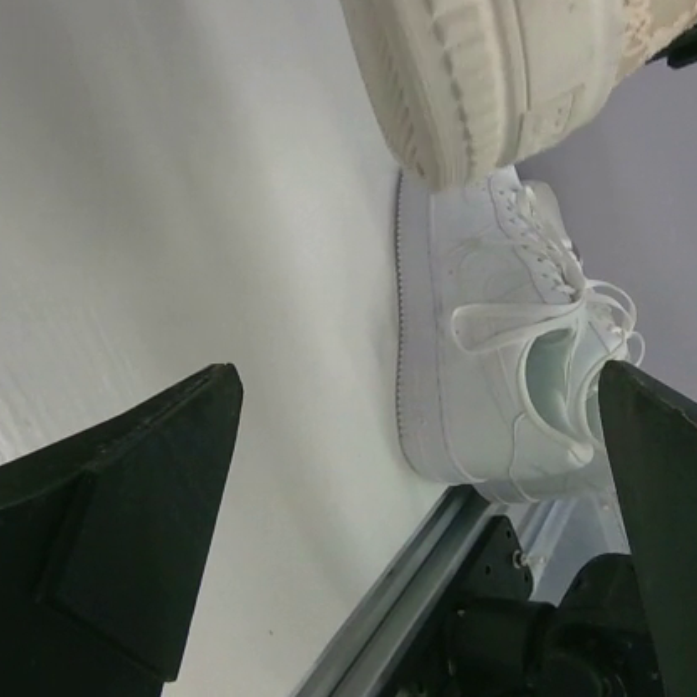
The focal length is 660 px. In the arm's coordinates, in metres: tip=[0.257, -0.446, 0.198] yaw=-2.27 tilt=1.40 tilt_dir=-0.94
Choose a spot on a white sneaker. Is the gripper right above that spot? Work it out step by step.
White sneaker: pixel (510, 335)
Spot straight below the gripper: (40, 456)
Offset right in the image: about 0.218 m
Offset up in the image: about 0.094 m
Image right, in the arm's axes = (cos(yaw), sin(yaw)) = (cos(-2.27), sin(-2.27)) = (-0.644, -0.765)
Image up, in the arm's axes = (-sin(yaw), cos(yaw)) = (0.765, -0.644)
Move = offset right * image right + offset up * image up = 0.218 * (-0.644, -0.765) + 0.094 * (0.765, -0.644) = (-0.068, -0.227) m
Goal = tip + move = (0.257, -0.446) + (-0.068, -0.227) = (0.189, -0.673) m
Distance to move = sqrt((-0.068)^2 + (-0.227)^2) = 0.237 m
Lined up (within 0.02 m)? 0.237 >= 0.02, so no
